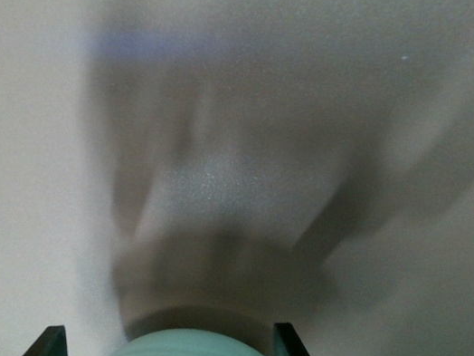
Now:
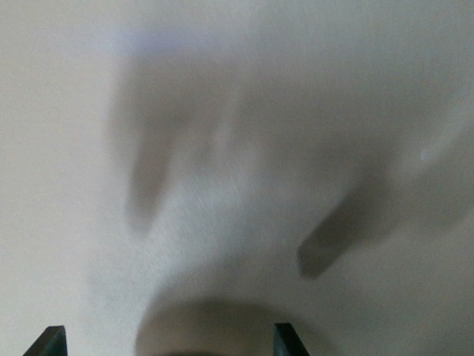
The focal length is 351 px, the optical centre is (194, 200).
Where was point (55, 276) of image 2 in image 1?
[26, 242]
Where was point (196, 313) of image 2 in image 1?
[179, 265]
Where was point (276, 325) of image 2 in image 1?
on the gripper
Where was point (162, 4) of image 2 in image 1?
out of view
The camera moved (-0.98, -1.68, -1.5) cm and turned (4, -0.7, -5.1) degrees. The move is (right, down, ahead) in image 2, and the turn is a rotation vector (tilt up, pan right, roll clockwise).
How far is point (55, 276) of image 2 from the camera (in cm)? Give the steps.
Same point in image 1: (26, 242)
Lens distortion: small
With the camera's turn undone = (26, 242) rotated by (-4, 0.7, 5.1) degrees = (26, 252)
Parallax in x = 26 - 55 = -29 px
Pixels from centre = 26 - 194 = -168 px
Depth = (focal length * move right - pixels from centre * move ahead) / parallax = (351 * (-0.98) - (-168) * (-1.5)) / (-29) = (-343.98 - 252) / (-29) = -595.98 / (-29) = 20.6 cm
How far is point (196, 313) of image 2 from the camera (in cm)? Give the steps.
Same point in image 1: (179, 265)
Lens distortion: small
With the camera's turn undone = (179, 265) rotated by (-4, 0.7, 5.1) degrees = (176, 289)
Parallax in y = 289 - 313 = -24 px
Pixels from centre = 289 - 200 = 89 px
Depth = (focal length * move down - pixels from centre * move ahead) / parallax = (351 * (-1.68) - 89 * (-1.5)) / (-24) = (-589.68 - (-133.5)) / (-24) = -456.18 / (-24) = 19.0 cm
